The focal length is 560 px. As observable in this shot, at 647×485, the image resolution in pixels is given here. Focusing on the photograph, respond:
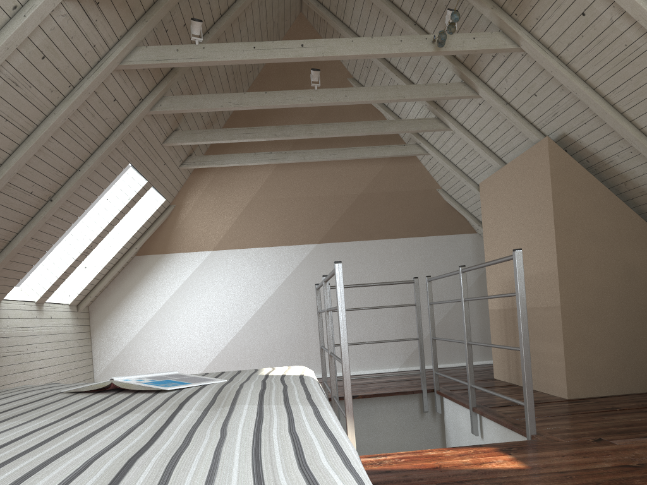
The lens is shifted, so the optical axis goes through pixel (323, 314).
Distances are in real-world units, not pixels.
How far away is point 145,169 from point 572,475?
133 inches

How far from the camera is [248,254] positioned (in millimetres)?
5331

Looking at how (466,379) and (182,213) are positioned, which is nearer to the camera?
(466,379)

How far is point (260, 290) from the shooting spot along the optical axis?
17.5ft

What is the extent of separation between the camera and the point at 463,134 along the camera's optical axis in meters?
3.95

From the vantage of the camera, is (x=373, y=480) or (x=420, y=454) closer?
(x=373, y=480)

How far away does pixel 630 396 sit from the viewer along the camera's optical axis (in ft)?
10.5

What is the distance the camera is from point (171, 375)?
128 cm

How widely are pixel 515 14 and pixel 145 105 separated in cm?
205

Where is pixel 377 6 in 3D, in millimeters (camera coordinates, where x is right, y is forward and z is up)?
(336, 3453, 1915)

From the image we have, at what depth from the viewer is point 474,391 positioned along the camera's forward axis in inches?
127

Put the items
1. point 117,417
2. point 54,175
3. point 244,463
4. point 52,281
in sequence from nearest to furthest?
1. point 244,463
2. point 117,417
3. point 54,175
4. point 52,281

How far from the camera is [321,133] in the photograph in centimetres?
395

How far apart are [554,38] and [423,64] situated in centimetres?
111

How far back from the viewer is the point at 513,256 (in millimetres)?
2478

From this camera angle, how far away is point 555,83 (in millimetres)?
2928

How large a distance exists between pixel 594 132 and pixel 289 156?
2.33m

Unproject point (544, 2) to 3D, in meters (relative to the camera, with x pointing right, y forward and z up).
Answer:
(1.01, 2.53, 1.42)

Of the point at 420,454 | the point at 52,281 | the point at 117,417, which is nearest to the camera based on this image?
the point at 117,417

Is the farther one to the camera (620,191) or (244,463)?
(620,191)

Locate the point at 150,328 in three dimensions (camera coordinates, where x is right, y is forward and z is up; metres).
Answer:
(-1.64, 5.26, -0.13)

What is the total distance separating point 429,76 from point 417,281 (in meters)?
1.39

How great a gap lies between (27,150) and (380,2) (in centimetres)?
217
